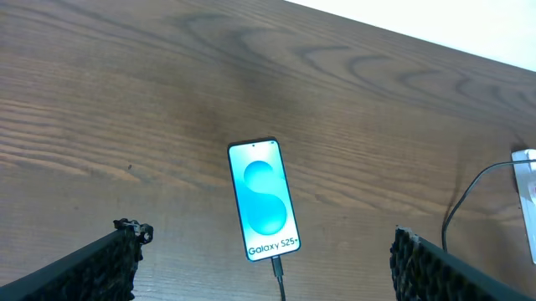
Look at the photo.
(1) How much approach distance remains between the fingertips and the phone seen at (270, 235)? Use a full sentence.
Solution: Moving straight along its axis, the tool tip reaches the level of the phone after 20.6 cm.
